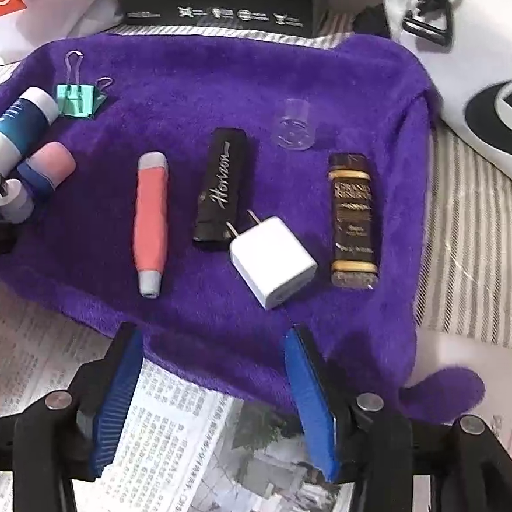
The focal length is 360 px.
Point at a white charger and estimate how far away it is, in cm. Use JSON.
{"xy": [274, 263], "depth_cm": 14.8}
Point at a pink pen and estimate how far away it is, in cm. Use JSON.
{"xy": [151, 222], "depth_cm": 18.4}
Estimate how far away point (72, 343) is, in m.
0.174
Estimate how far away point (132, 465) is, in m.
0.140
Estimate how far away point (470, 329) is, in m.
0.144
